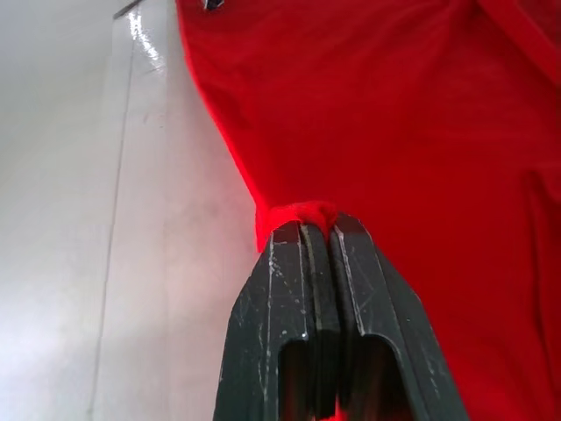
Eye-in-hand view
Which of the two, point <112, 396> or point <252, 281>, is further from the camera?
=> Point <112, 396>
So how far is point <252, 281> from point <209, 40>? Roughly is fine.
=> 203 millimeters
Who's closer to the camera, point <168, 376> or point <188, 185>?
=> Point <168, 376>
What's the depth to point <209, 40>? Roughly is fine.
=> 222 millimeters
